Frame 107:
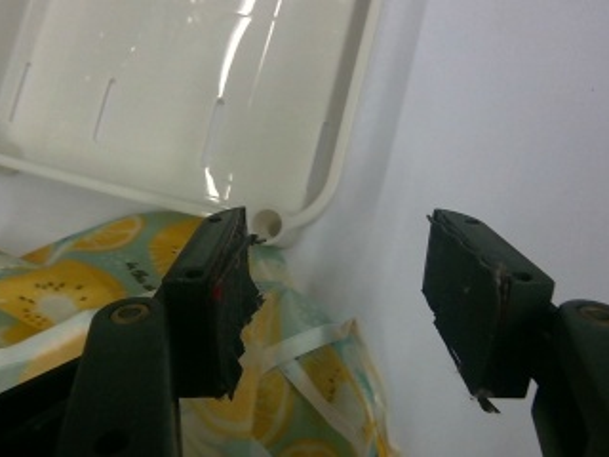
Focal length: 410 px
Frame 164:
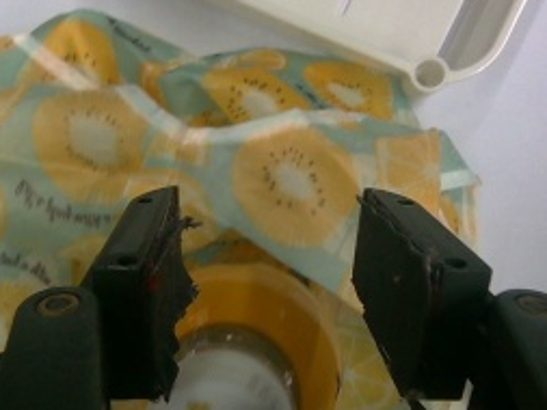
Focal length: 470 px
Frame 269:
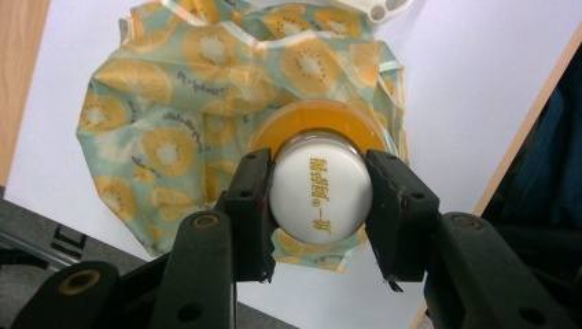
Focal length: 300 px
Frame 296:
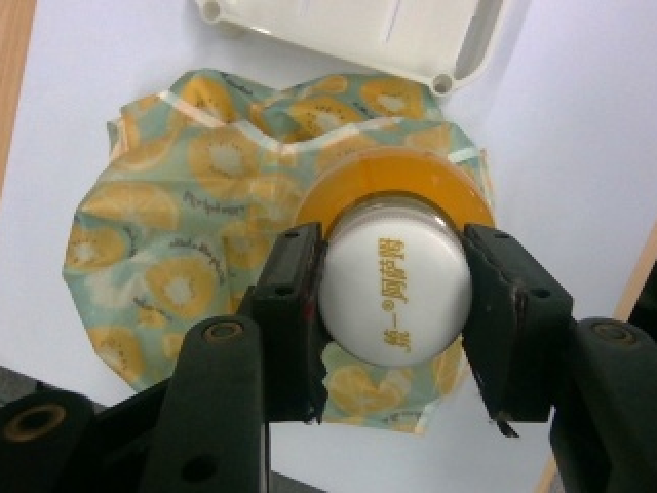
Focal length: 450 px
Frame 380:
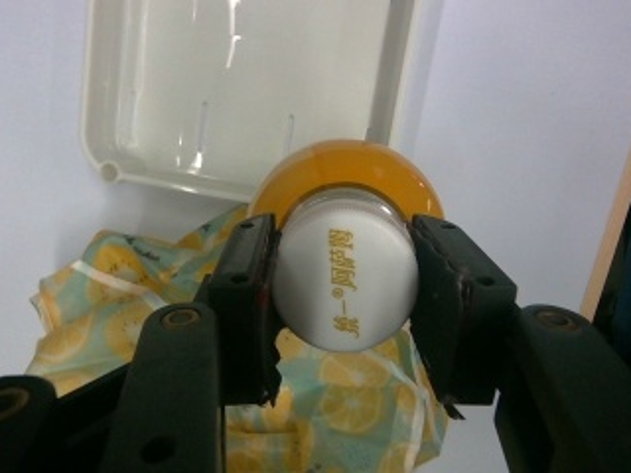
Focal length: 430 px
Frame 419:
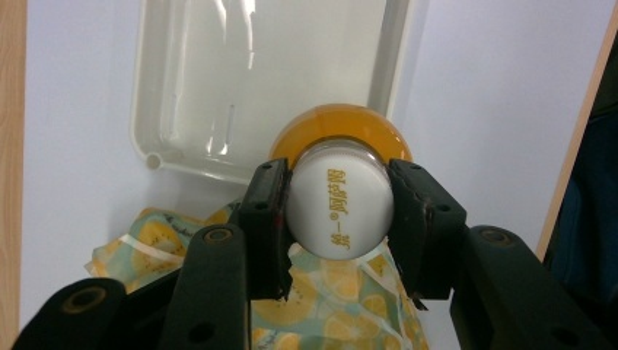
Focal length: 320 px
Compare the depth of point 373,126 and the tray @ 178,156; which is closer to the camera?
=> point 373,126
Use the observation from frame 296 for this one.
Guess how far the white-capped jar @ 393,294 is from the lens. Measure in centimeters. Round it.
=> around 9 centimetres
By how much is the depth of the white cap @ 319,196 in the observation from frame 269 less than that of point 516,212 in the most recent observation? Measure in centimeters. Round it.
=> 19 centimetres
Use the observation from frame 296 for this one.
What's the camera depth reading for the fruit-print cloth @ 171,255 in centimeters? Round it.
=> around 30 centimetres
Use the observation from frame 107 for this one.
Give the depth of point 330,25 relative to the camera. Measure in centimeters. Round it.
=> around 21 centimetres
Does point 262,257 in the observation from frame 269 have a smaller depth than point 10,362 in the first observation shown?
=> yes
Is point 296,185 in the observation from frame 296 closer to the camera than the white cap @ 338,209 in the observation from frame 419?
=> no
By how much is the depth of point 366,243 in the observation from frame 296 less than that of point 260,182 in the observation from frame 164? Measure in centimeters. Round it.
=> 8 centimetres
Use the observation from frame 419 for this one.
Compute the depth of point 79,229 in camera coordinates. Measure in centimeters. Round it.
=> around 32 centimetres
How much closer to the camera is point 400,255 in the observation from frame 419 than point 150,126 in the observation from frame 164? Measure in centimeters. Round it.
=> 8 centimetres
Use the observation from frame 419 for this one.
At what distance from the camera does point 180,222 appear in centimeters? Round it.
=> around 25 centimetres
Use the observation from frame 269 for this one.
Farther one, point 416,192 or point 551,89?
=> point 551,89
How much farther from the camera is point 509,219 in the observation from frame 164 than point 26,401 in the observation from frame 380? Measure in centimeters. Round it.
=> 20 centimetres
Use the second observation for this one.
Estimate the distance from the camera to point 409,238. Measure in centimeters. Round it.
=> around 9 centimetres
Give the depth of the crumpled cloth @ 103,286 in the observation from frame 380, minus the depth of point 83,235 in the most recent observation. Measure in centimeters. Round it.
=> -4 centimetres
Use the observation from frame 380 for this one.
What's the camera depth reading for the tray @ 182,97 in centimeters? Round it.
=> around 30 centimetres
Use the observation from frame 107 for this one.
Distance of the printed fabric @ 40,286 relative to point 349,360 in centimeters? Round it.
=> around 12 centimetres
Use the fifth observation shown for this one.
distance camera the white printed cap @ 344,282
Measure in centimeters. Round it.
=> around 9 centimetres
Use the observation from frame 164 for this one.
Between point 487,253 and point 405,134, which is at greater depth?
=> point 487,253
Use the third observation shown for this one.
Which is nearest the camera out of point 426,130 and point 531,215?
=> point 426,130
